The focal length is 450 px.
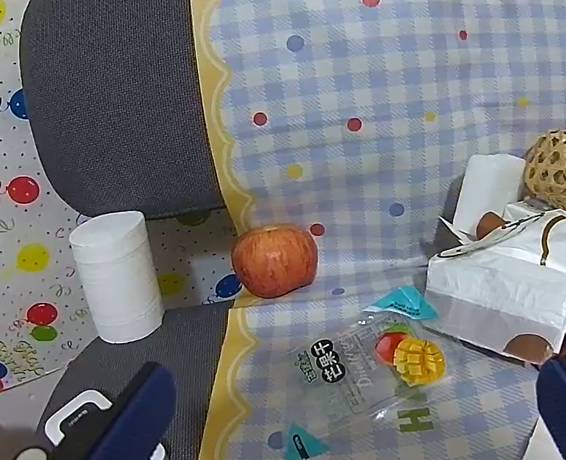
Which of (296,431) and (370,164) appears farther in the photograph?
(370,164)

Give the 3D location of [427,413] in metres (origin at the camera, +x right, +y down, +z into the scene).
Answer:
(0.096, 0.126, 0.277)

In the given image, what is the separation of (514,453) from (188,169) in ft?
1.151

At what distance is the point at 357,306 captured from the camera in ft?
1.288

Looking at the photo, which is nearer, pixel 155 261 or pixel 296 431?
pixel 296 431

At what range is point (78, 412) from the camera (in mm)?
300

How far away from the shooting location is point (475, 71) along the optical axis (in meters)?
0.383

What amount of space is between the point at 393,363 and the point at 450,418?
2.28 inches

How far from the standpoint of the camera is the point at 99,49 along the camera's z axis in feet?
1.211

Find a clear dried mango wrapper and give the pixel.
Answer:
(378,371)

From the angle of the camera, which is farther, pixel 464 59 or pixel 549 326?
pixel 464 59

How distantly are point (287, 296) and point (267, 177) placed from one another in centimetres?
11.3

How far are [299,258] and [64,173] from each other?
0.245m

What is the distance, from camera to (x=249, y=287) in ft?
1.393

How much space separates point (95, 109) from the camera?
38.4cm

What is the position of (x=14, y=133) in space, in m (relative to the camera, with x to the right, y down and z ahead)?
(-0.322, -0.114, 0.458)

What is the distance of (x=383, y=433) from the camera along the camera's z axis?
273 millimetres

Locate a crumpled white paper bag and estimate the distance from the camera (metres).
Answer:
(510, 283), 0.285 metres

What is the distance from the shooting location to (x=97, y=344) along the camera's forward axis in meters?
0.399

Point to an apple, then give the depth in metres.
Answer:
[276,260], 0.409 metres
